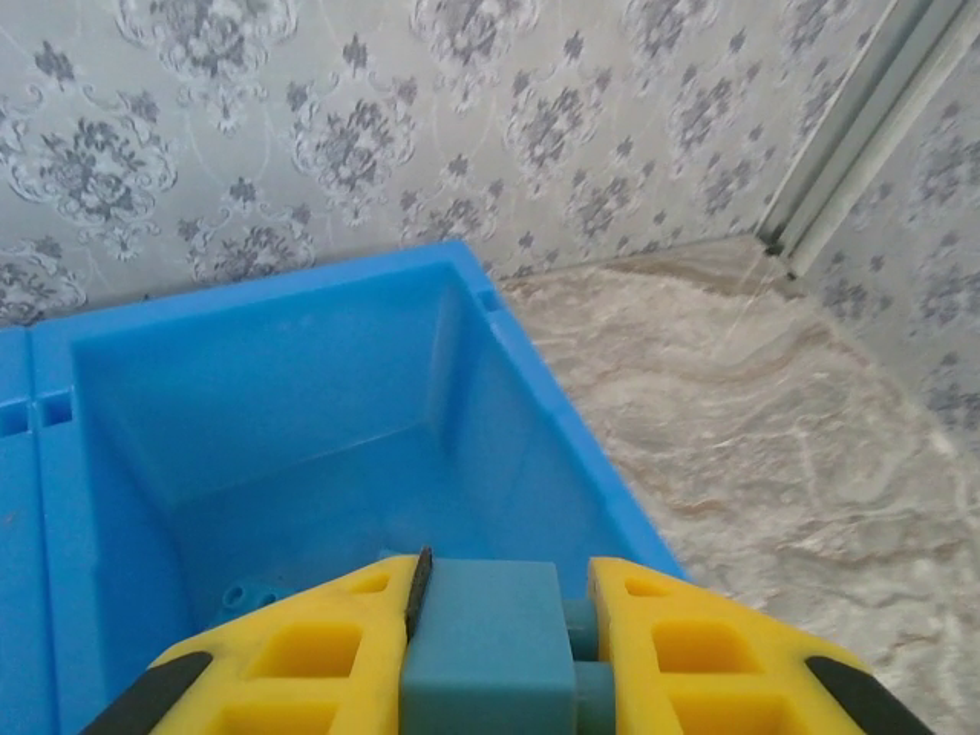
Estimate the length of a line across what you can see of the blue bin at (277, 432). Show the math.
True span ≈ 15.0 cm
Edge pixels: (45, 530), (564, 396)
Span in the image = √((564 − 45)² + (530 − 396)²) = 536 px
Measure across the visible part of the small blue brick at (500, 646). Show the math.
True span ≈ 1.9 cm
Edge pixels: (409, 646), (568, 646)
Span in the image = 568 − 409 = 159 px
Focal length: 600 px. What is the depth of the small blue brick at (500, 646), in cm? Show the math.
Distance from the camera = focal length × true span / span in the image = 600 × 1.9 / 159 = 7.2 cm
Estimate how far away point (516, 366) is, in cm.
21.1
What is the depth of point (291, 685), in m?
0.058
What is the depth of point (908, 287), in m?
0.454
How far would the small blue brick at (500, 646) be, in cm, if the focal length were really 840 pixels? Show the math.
Distance from the camera = focal length × true span / span in the image = 840 × 1.9 / 159 = 10.0 cm
